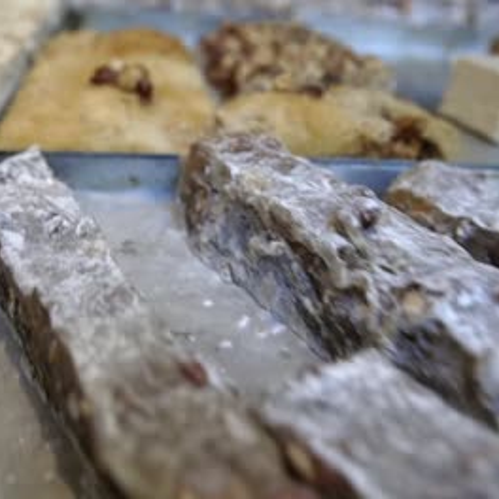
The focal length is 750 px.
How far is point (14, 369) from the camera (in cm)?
19.8
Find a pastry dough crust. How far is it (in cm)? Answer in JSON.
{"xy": [108, 106], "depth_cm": 29.8}
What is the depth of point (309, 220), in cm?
19.8
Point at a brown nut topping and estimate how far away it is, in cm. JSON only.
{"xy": [125, 78], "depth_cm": 31.1}
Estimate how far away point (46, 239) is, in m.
0.20
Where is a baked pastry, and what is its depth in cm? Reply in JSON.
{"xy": [343, 123], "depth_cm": 29.1}
